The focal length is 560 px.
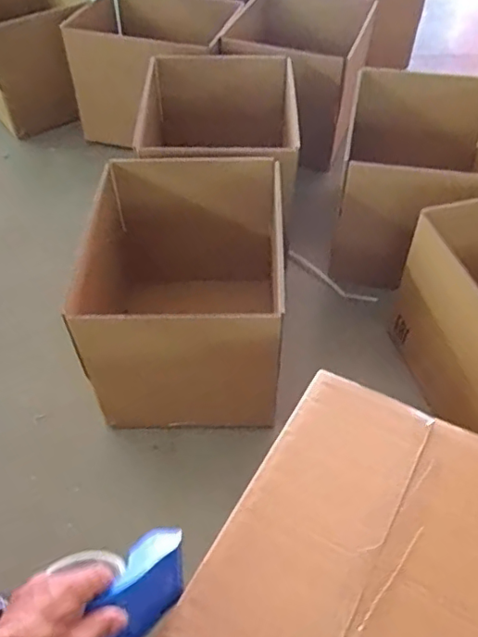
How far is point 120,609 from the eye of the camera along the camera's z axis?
1.617 ft

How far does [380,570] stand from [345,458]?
5.18 inches

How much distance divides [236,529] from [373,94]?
1007mm

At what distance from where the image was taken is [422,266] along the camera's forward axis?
1.024 meters

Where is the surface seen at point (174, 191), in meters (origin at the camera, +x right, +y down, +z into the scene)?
(-0.127, -0.249, 1.118)

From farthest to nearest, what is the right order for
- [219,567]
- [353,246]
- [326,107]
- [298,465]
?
1. [326,107]
2. [353,246]
3. [298,465]
4. [219,567]

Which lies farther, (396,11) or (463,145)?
(396,11)

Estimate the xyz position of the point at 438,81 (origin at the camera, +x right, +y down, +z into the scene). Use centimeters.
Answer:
(43.7, -51.6, 125.0)

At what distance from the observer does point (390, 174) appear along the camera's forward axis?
3.571ft

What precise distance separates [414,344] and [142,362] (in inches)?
21.35

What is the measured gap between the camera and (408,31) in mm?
1714

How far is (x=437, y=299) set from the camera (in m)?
1.040

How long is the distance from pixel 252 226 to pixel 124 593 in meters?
0.861

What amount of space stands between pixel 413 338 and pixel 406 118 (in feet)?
1.734

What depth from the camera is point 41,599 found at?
0.447 m

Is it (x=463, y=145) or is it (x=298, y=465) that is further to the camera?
(x=463, y=145)

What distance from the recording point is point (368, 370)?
1.194 metres

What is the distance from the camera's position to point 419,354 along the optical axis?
1.097m

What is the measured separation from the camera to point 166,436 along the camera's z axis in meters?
0.987

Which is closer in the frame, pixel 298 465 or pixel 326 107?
pixel 298 465

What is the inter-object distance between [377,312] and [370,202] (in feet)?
0.732

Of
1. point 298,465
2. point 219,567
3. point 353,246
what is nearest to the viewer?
point 219,567

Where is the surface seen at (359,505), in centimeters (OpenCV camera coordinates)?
(13.8, 21.3, 62.1)
